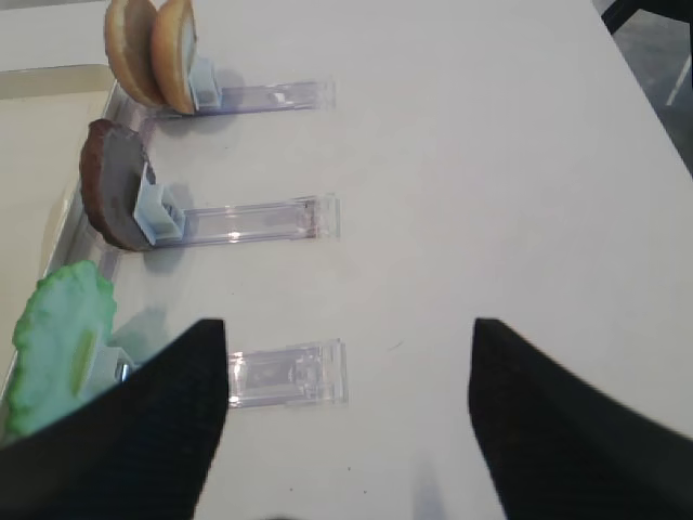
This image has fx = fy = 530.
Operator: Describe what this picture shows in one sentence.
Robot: A gripper's two dark fingers reach over a white table where toy burger parts, including bun-like pieces, a brown patty-like disc and a green wavy-edged piece, stand in a row by clear plastic strips and a tray.
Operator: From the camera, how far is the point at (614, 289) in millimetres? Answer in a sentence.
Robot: Measured from the camera, the point at (614, 289) is 354 mm away.
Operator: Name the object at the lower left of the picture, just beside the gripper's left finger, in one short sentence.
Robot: It is a green, wavy-edged piece that looks like a toy lettuce leaf.
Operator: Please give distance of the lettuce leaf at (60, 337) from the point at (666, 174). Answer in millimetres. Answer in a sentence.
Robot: The Euclidean distance from the lettuce leaf at (60, 337) to the point at (666, 174) measures 429 mm.
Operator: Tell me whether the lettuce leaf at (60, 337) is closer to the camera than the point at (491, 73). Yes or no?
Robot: yes
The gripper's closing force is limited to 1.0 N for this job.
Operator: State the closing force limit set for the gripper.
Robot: 1.0 N
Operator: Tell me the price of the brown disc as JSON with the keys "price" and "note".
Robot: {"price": null, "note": "The price can't be told from the photo."}
